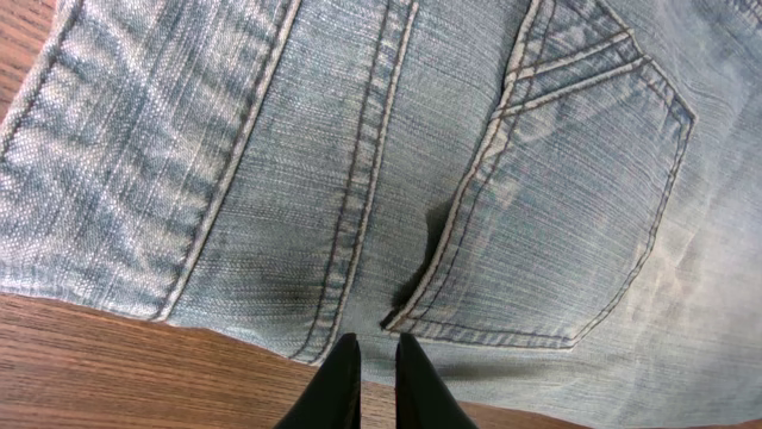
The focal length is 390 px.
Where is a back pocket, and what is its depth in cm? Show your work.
Pixel: (549, 236)
Edges: (491, 344), (632, 37)
Size in pixels = sqrt((632 - 491)**2 + (344 - 37)**2) = 338 px
Actual size ~ 13.2 cm
Distance = focal length * actual size / size in pixels = 390 * 13.2 / 338 = 15.2 cm
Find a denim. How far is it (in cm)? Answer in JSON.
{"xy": [456, 172], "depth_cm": 12.6}
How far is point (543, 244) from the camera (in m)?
0.156
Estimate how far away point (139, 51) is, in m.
0.085
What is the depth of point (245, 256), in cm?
10.3
